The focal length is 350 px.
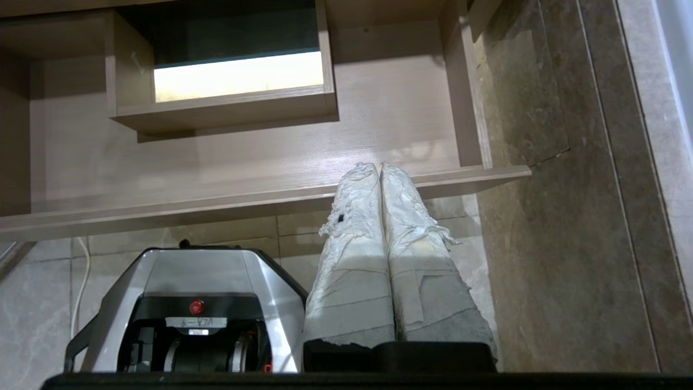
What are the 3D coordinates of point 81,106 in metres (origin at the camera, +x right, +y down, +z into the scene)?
(-0.569, -0.192, 0.736)

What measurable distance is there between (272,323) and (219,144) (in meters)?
0.396

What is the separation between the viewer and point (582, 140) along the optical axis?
1.797ft

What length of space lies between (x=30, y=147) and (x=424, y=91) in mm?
857

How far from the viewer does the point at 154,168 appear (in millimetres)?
737

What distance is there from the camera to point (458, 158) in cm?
75.8

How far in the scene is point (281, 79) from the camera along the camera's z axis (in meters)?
0.772

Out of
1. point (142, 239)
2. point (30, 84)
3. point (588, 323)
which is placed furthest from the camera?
point (142, 239)

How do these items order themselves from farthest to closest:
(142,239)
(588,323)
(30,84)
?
(142,239) → (30,84) → (588,323)

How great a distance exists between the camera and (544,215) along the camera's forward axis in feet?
2.220

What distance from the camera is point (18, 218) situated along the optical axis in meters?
0.576

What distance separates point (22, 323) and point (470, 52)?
4.327ft

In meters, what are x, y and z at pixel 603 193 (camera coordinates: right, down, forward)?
(0.383, -0.005, 0.517)

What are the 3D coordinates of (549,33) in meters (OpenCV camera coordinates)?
(0.348, -0.281, 0.595)

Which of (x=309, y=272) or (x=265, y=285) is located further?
(x=309, y=272)

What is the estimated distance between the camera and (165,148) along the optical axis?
2.436 ft

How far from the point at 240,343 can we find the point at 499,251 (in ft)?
2.196

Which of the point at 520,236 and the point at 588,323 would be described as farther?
the point at 520,236

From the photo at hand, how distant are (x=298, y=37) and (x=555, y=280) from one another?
736 millimetres

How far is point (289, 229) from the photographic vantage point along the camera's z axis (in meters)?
0.968

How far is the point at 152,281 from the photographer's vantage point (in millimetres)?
719

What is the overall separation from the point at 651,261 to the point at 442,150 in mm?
411
